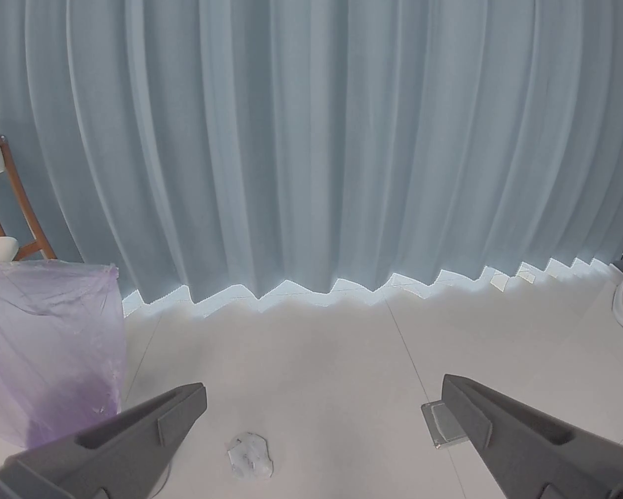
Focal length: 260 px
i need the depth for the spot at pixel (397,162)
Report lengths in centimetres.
Close to 63.7 centimetres.

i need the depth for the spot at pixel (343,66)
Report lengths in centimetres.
Close to 54.8 centimetres.

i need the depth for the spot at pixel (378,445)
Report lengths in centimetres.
Close to 44.5 centimetres.

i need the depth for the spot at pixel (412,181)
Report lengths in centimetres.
Close to 71.2 centimetres.

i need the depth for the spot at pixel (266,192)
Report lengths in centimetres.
Close to 71.1 centimetres.

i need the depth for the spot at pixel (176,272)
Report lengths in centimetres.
Close to 86.6 centimetres.

